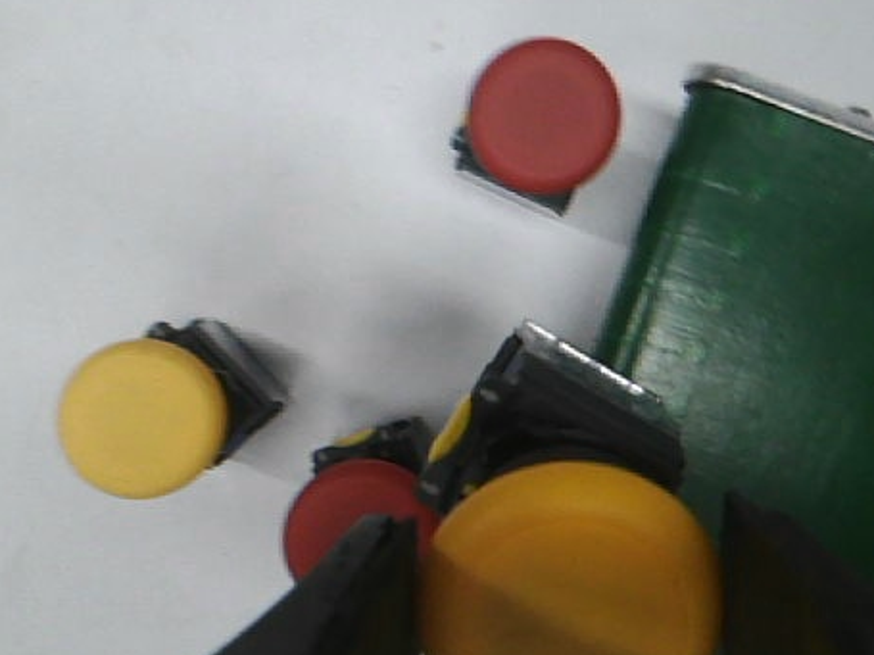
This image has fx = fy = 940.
estimated width of the red button near <546, 100>: 36 mm
the red button near <546, 100> depth estimate: 229 mm
